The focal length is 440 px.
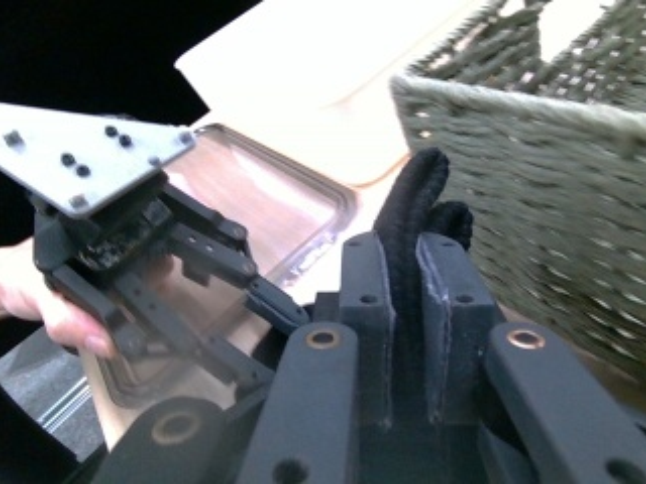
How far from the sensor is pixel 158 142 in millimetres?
192

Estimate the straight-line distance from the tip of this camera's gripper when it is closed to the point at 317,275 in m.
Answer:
0.17

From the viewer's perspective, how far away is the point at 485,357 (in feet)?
0.23

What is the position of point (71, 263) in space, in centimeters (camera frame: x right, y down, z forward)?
(-11.7, 1.0, 21.4)

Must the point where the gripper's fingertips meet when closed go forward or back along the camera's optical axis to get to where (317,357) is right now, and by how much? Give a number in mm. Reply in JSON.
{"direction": "back", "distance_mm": 48}

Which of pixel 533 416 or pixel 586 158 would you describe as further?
pixel 586 158

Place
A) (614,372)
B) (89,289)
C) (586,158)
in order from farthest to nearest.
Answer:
(89,289), (614,372), (586,158)

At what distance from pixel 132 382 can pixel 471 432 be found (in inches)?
10.12

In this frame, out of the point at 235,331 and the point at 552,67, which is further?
the point at 235,331

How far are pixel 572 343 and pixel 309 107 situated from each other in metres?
0.20

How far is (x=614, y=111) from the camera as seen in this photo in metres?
0.10

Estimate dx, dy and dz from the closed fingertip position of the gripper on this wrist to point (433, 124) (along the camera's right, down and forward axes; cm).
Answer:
(2.3, -5.2, 4.8)

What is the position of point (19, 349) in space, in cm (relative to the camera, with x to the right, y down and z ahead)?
(-108.1, 38.7, 164.6)

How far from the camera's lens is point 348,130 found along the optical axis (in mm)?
282

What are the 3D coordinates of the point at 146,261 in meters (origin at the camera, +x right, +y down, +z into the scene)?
(-0.091, 0.010, 0.235)

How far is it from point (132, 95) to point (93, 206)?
3.836ft

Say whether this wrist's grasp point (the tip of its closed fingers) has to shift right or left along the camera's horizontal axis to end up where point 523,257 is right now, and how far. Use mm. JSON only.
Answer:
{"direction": "right", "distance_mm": 64}

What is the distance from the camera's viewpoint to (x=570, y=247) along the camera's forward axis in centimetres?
14.6

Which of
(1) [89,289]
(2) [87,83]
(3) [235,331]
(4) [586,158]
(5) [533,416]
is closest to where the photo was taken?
(5) [533,416]

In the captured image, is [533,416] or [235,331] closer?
[533,416]

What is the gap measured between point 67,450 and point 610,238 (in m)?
0.57

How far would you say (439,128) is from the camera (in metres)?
0.16

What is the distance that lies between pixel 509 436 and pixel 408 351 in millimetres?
28

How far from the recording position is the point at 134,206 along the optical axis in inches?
8.51

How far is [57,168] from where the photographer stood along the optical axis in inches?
6.85

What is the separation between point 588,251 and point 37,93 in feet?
4.14

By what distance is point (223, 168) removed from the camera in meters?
0.43
